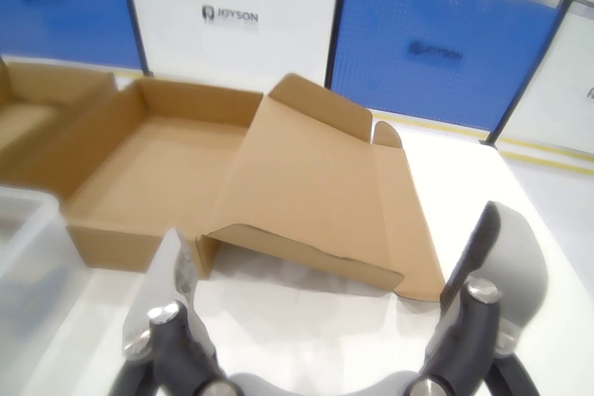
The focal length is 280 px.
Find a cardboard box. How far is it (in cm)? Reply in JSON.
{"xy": [287, 172], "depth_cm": 35.2}
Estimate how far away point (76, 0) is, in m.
1.887
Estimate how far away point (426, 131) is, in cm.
240.6
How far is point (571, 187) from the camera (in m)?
2.245
